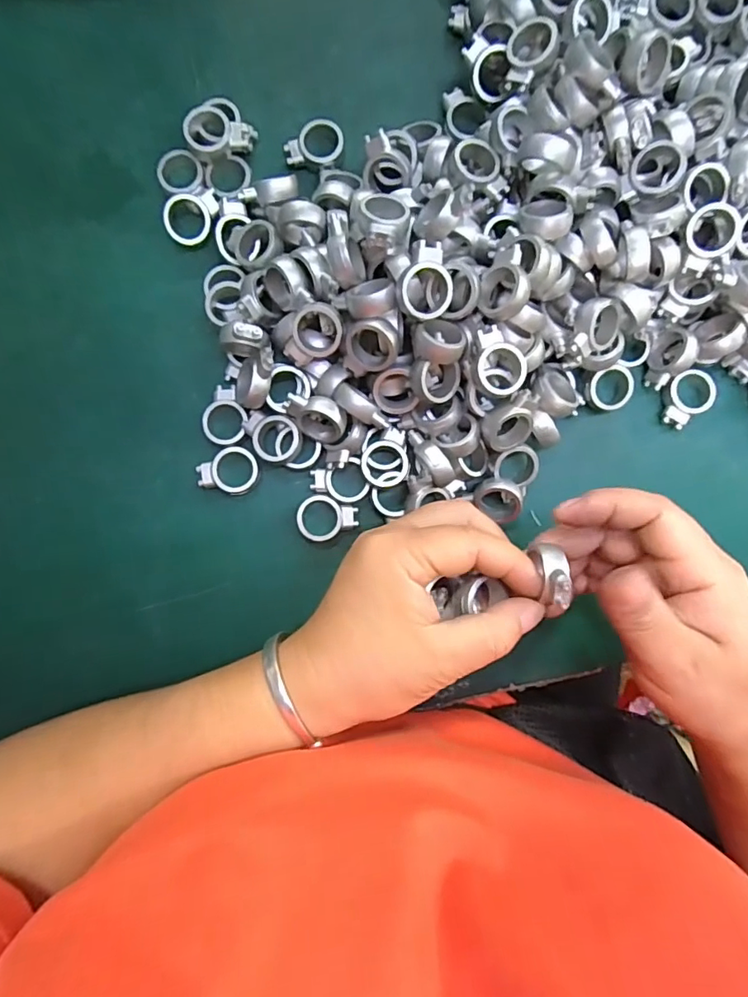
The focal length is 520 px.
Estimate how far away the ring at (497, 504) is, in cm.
29.0
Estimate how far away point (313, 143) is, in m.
0.294
